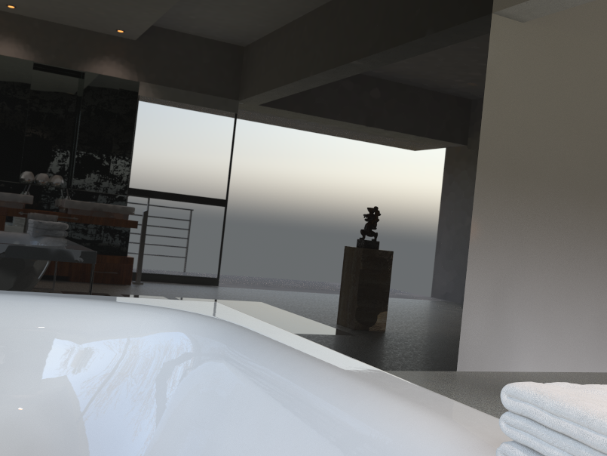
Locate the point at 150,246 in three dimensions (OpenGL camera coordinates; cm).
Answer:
(-78, -9, -337)

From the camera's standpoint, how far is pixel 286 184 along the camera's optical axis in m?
3.71

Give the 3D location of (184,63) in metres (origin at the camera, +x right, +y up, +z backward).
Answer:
(-0.61, 0.85, -3.41)

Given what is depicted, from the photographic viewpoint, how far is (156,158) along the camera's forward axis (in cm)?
337

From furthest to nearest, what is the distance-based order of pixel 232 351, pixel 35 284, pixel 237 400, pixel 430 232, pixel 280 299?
pixel 430 232, pixel 280 299, pixel 35 284, pixel 232 351, pixel 237 400

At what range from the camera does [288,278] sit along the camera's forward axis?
3.74 metres

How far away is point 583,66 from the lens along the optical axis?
4727mm

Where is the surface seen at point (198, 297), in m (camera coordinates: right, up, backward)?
(-0.55, -0.37, -3.50)

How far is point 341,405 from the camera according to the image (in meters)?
1.21

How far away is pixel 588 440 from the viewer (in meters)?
0.64

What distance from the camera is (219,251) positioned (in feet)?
11.6

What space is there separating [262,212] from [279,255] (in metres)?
0.26

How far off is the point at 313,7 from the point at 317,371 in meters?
2.82

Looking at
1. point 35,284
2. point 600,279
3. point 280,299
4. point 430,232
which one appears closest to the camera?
point 35,284

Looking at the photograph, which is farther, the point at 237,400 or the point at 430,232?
the point at 430,232

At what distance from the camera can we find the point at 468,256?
432 cm

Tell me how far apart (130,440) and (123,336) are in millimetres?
299

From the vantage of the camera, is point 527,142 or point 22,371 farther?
point 527,142

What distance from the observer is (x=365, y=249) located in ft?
13.0

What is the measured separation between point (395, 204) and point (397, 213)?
2.2 inches

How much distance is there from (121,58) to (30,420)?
2013 millimetres

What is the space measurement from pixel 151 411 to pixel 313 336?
2.09 meters

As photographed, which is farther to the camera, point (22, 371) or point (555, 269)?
point (555, 269)
